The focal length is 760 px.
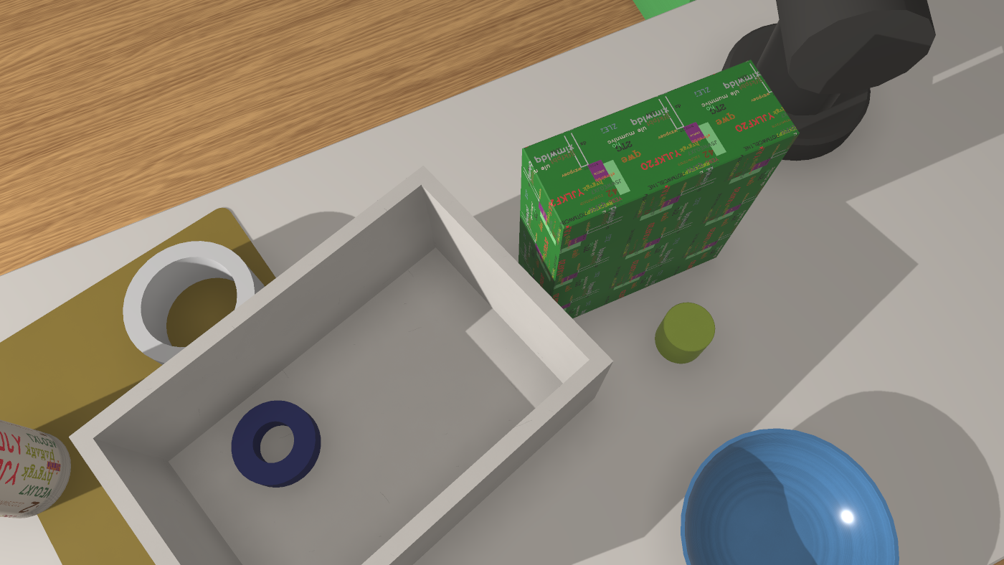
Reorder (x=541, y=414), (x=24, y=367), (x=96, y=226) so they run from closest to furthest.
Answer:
(x=541, y=414)
(x=24, y=367)
(x=96, y=226)

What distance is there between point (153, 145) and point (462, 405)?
4.589 ft

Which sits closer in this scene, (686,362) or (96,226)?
(686,362)

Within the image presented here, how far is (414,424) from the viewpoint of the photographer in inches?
24.13

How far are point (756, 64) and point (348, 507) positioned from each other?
523 mm

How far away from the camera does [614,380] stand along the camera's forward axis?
629mm

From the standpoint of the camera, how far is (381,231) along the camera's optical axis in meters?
0.569

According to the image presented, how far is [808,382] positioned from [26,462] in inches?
23.75

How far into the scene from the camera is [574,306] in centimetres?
61.4

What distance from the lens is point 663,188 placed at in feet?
1.514

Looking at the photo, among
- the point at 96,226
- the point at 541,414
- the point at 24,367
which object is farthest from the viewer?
the point at 96,226

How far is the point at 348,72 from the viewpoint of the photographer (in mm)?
1786

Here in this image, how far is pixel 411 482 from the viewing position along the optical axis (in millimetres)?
597

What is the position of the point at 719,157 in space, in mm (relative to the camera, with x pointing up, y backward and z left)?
(77, -468, -134)

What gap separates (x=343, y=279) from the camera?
0.584 meters

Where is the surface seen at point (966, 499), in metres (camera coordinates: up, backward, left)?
(-0.169, -0.593, -0.362)

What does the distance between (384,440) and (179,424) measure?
6.04 inches

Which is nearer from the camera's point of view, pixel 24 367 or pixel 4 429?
pixel 4 429

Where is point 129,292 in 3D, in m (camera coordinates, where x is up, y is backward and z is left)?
(-0.008, -0.607, 0.297)

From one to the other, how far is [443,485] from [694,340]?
228 millimetres

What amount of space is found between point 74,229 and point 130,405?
53.13 inches

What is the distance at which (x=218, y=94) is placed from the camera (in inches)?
69.58

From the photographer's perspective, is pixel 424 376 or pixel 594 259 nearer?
pixel 594 259
